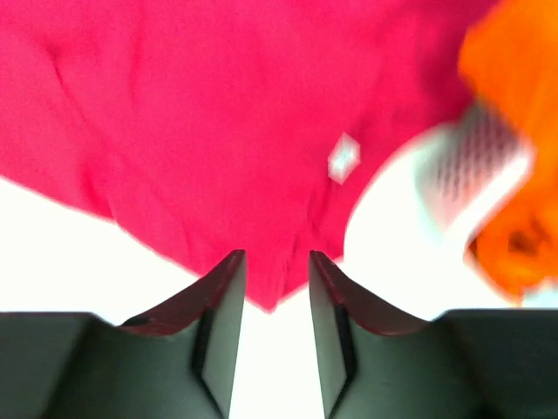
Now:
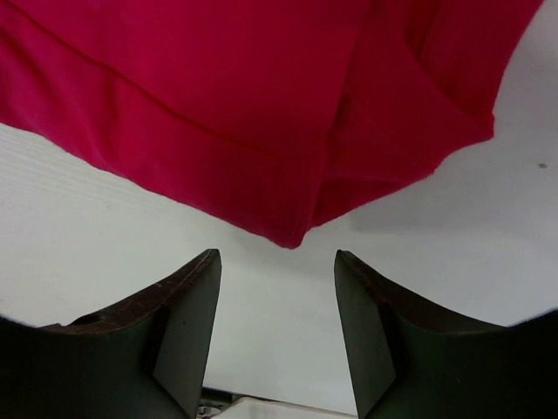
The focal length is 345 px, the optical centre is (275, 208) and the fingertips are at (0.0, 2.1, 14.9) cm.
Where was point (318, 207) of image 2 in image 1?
[285, 287]
